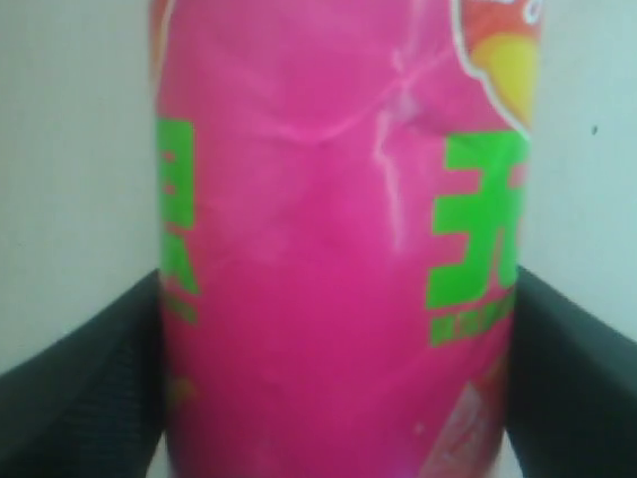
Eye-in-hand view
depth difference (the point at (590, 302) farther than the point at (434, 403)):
2.8 inches
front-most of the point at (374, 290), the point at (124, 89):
the point at (374, 290)
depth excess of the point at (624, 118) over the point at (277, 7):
2.5 inches
